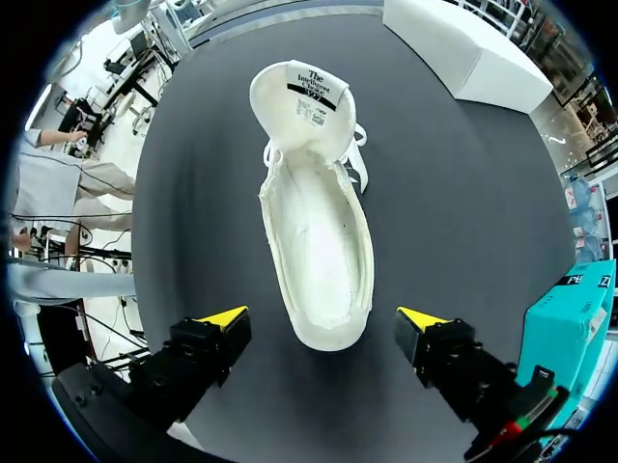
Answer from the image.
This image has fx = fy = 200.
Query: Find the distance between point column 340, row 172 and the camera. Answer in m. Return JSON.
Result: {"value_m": 0.144}
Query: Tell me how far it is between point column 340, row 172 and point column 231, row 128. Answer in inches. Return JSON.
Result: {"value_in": 9.8}
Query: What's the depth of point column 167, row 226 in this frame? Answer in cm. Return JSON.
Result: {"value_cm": 26.1}
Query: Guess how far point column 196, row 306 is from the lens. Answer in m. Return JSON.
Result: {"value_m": 0.240}
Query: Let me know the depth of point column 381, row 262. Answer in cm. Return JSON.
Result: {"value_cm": 23.0}
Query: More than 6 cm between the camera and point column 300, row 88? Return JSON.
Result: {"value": true}
